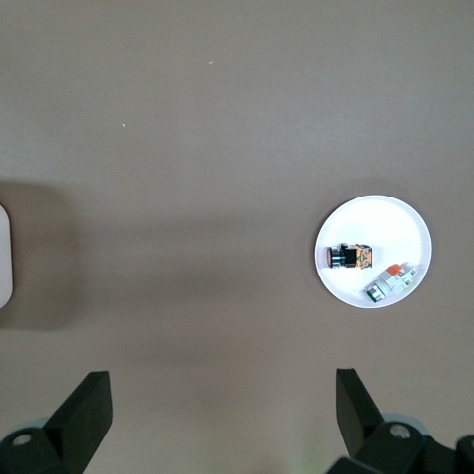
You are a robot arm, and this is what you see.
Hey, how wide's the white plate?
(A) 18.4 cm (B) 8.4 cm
(A) 18.4 cm

